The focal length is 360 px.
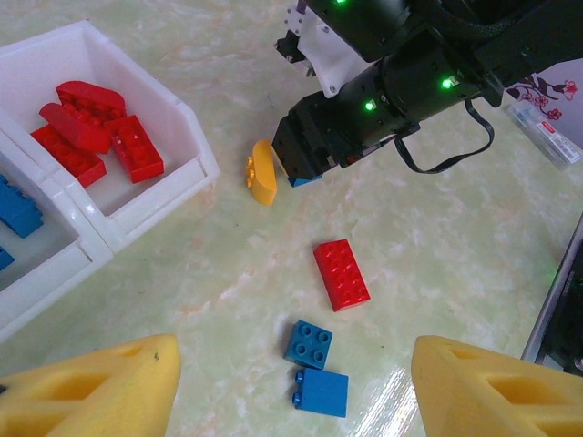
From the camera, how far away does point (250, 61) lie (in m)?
0.47

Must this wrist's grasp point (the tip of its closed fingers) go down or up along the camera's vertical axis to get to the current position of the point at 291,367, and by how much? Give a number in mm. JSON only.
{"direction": "down", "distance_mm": 98}

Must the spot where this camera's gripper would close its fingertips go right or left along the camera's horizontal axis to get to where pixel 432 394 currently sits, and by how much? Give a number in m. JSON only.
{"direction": "right", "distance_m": 0.031}

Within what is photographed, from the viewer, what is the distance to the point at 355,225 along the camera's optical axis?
392 mm

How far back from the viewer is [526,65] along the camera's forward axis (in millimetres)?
187

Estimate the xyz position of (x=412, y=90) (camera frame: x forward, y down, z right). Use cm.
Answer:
(23.7, -8.5, 8.0)

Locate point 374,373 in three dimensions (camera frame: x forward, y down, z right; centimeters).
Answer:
(32.1, 14.0, 7.5)

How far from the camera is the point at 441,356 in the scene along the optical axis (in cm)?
7.6

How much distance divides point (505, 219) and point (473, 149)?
0.11m

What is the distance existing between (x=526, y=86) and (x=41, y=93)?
0.71 m

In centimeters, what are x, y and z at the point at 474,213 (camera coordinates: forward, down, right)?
(44.5, -0.6, 22.8)

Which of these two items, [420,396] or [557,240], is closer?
[420,396]

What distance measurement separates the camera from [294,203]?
38.5 cm

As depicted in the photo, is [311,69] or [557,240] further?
[557,240]

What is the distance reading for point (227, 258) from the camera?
0.34m

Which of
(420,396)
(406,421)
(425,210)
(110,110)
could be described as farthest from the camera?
(425,210)

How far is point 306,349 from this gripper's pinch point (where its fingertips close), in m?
0.21

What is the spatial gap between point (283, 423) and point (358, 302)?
0.12 m

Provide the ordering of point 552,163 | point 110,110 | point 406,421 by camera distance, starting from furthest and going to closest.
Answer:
point 552,163 → point 110,110 → point 406,421

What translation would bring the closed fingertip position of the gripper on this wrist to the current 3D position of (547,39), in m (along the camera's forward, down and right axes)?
(0.079, -0.117, 0.124)

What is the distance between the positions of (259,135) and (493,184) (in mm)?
320

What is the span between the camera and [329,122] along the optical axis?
295mm

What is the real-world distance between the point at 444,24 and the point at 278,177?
0.759ft

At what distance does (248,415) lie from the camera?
280 mm

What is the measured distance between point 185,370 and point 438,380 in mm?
253

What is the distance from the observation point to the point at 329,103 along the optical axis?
0.30 meters

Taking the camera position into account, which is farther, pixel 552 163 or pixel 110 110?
pixel 552 163
